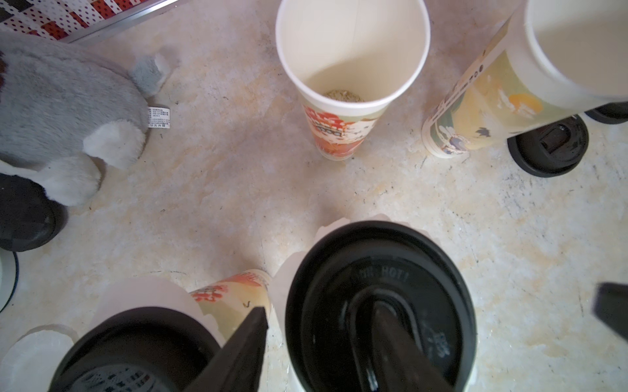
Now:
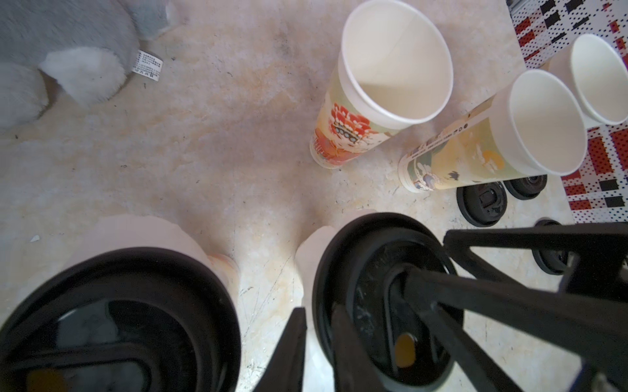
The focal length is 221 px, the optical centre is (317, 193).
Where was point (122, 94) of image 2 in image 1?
[147, 149]
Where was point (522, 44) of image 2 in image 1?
out of view
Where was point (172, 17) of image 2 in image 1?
[163, 67]
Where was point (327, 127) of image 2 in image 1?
[312, 127]
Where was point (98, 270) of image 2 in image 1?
[100, 337]
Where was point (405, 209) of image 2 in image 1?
[439, 181]
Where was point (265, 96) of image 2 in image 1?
[261, 107]
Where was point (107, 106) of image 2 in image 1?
[139, 163]
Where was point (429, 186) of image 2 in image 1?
[461, 149]
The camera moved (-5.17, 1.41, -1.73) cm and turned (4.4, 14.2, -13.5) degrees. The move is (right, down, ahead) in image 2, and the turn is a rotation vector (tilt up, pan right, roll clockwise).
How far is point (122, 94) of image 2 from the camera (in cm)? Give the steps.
Match in image 1: (147, 149)
Lens distortion: small
With the camera's turn undone = (147, 149) rotated by (-4.4, -14.2, 13.5) degrees = (62, 102)
Parallax in x = 62 - 122 = -60 px
Pixels from centre = 62 - 317 = -255 px
Depth = (focal length * move right - pixels from centre * move ahead) / parallax = (221 * (-5.17) - (-255) * (-1.73)) / (-60) = (-1142.57 - 441.15) / (-60) = -1583.72 / (-60) = 26.4 cm
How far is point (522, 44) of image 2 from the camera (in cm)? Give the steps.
Match in image 1: out of view, so can't triangulate
Depth ≈ 52.0 cm
